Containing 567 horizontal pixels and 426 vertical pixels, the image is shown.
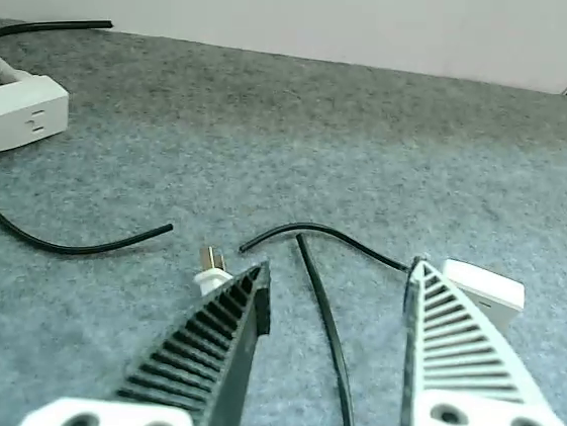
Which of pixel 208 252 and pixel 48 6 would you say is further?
pixel 48 6

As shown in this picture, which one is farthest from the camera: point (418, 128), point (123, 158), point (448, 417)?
point (418, 128)

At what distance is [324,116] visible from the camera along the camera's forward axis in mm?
382

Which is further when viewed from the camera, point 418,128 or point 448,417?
point 418,128

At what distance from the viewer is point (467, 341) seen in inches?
3.58

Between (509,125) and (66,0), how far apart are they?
42.8 centimetres

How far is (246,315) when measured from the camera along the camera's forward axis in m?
0.11

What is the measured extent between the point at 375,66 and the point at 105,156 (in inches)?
11.38

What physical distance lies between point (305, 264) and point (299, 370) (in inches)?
2.54

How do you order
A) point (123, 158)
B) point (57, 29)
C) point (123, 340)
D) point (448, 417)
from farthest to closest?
point (57, 29) > point (123, 158) > point (123, 340) > point (448, 417)

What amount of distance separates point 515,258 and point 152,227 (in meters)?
0.27

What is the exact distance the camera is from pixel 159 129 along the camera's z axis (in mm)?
312

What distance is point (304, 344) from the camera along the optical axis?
0.793 feet

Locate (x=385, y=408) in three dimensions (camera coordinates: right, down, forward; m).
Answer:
(0.052, 0.099, 0.233)

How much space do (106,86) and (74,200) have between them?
106 mm

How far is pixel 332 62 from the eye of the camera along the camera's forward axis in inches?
17.59

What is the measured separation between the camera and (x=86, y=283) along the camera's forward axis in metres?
0.23

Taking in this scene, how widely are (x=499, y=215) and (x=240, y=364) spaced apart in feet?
1.08

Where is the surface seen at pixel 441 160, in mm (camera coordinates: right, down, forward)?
(138, -46, 395)

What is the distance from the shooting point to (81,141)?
0.929ft

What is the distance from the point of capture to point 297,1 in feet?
1.26

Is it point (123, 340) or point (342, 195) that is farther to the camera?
point (342, 195)

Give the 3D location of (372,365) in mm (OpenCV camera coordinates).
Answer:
(48, 82, 246)
